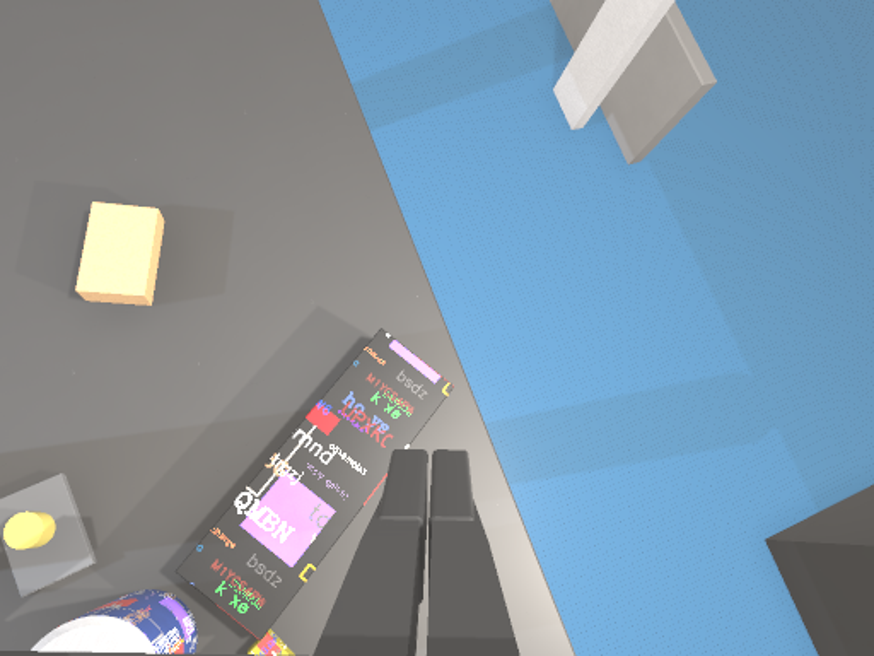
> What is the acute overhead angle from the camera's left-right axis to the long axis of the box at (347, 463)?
53 deg
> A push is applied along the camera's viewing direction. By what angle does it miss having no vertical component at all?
70 deg
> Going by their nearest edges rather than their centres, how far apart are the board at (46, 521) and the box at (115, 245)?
4.9 inches
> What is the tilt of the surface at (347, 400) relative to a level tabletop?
0 deg
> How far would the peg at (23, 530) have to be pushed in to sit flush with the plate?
0.8 inches
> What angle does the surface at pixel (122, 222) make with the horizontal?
0 deg
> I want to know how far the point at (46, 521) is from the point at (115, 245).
7.5 inches
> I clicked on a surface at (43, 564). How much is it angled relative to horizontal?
0 deg
